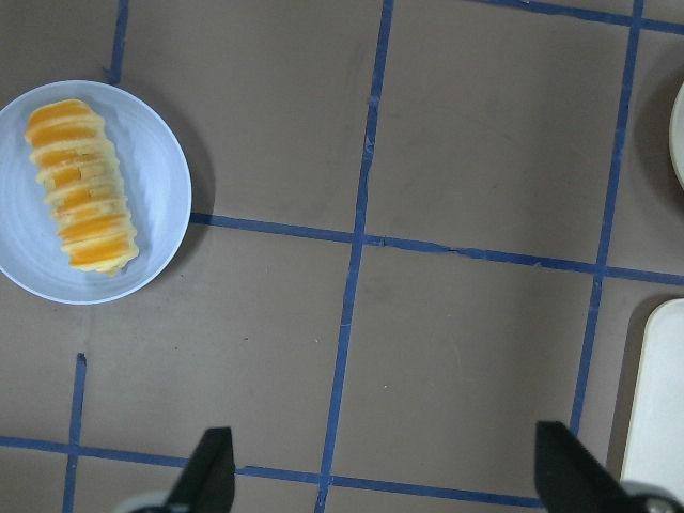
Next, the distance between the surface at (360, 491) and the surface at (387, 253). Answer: around 9.3 in
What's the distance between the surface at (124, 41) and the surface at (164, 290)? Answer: around 9.3 in
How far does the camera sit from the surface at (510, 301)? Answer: around 19.1 in
